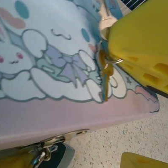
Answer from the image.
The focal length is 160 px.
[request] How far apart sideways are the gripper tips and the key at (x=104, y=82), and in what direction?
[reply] Right: 12 mm.
